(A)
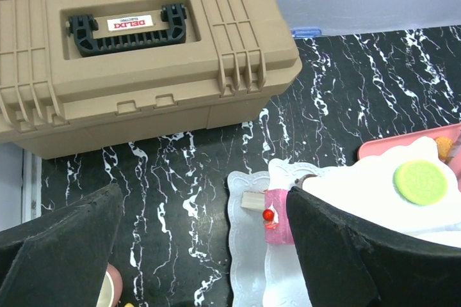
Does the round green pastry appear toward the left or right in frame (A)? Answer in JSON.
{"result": "right"}
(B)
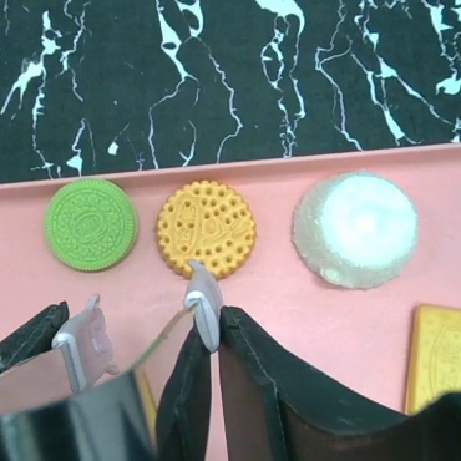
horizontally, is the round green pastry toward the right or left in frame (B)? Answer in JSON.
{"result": "left"}
